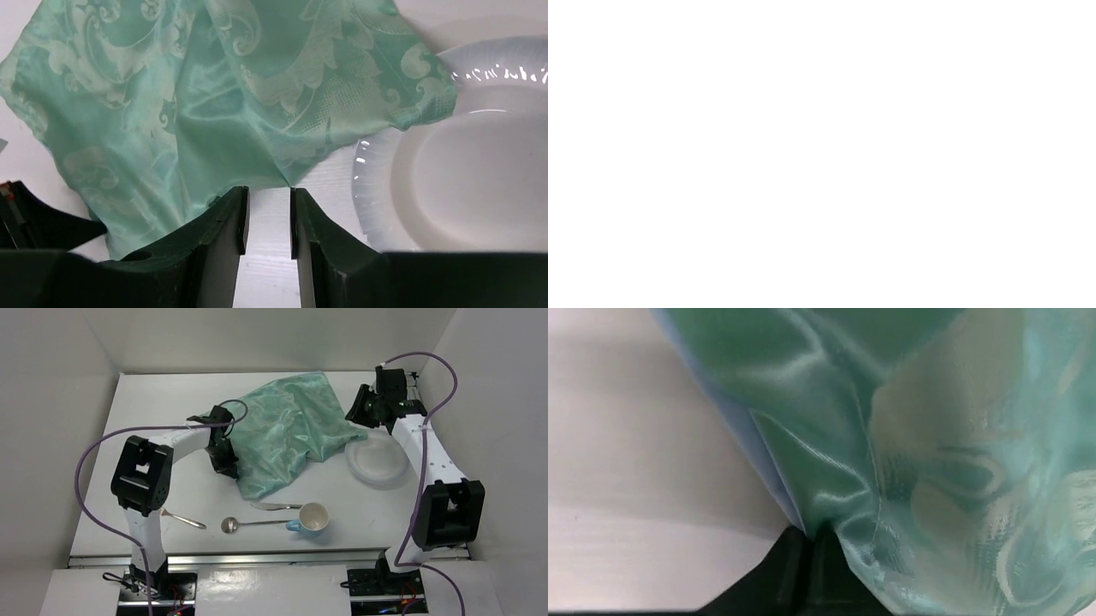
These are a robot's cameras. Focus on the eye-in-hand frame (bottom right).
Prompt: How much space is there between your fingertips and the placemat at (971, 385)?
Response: 71 millimetres

